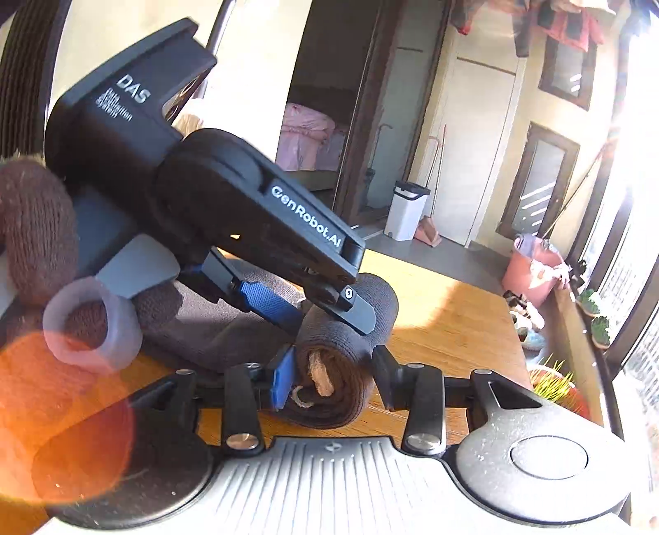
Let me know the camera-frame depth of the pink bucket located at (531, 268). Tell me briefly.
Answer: 1.57 m from the camera.
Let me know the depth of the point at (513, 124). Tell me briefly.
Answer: 1.86 m from the camera.
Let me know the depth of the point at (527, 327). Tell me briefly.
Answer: 1.28 m from the camera.
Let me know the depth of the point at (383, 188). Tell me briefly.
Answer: 2.33 m from the camera.
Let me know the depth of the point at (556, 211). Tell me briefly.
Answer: 1.89 m from the camera.
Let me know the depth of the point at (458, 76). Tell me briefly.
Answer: 1.92 m from the camera.
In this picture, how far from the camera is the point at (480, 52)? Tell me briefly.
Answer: Approximately 1.73 m.
